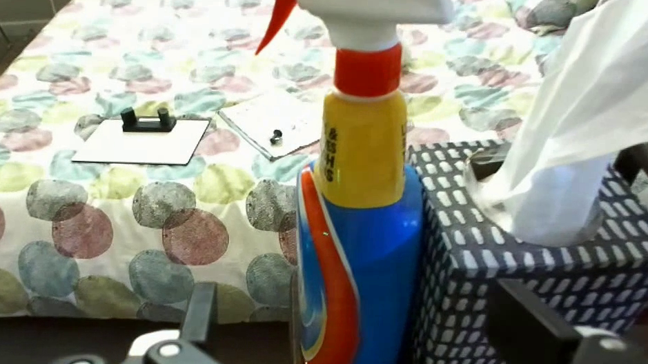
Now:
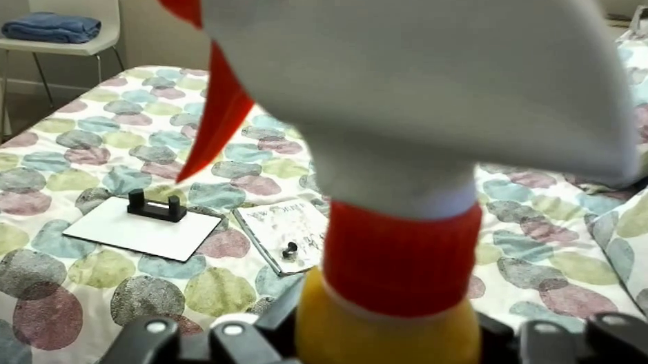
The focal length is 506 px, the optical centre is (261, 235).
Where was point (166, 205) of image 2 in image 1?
[157, 118]
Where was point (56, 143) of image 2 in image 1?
[36, 80]
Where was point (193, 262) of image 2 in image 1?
[194, 163]
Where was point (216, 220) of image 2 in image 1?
[205, 123]
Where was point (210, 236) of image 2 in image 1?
[203, 138]
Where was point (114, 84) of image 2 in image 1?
[72, 10]
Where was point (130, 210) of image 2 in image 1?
[126, 129]
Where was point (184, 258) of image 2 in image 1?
[185, 161]
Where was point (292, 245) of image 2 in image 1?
[277, 132]
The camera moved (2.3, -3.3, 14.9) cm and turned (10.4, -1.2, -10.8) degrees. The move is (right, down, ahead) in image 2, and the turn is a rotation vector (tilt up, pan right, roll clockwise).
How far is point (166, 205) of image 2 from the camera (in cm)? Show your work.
In image 1: (157, 118)
Lens distortion: small
Corrected for the turn = (157, 118) rotated by (-10.4, 1.2, 10.8) degrees = (185, 196)
Shift in x = 185 - 166 = 19 px
Pixels from centre = 185 - 261 = -76 px
Depth = (focal length * move right - pixels from centre * move ahead) / shift = (506 * 2.3 - (-76) * 14.9) / 19 = (1163.8 - (-1132.4)) / 19 = 2296.2 / 19 = 120.9 cm
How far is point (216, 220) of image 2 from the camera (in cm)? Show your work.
In image 1: (205, 123)
Lens distortion: small
Corrected for the turn = (205, 123) rotated by (-10.4, 1.2, 10.8) degrees = (230, 209)
Shift in x = 230 - 216 = 14 px
Pixels from centre = 230 - 261 = -31 px
Depth = (focal length * move right - pixels from centre * move ahead) / shift = (506 * 2.3 - (-31) * 14.9) / 14 = (1163.8 - (-461.9)) / 14 = 1625.7 / 14 = 116.1 cm
